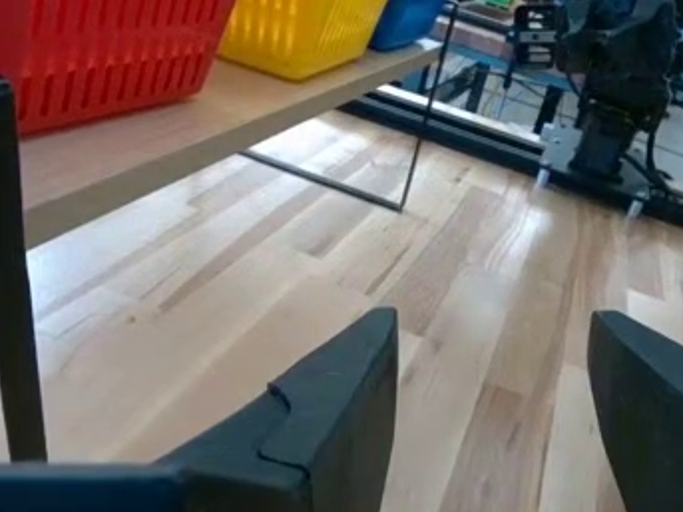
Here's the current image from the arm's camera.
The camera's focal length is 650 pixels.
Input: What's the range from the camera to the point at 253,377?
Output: 35.1 cm
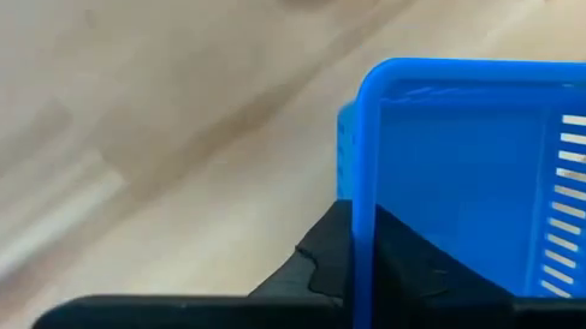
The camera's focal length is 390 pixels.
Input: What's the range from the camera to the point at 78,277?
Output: 16.6 cm
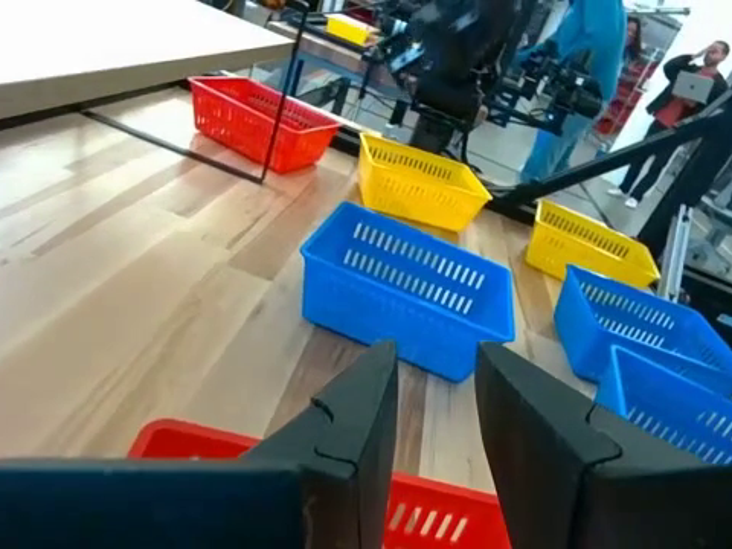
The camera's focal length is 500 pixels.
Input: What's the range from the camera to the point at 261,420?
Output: 27.8 cm
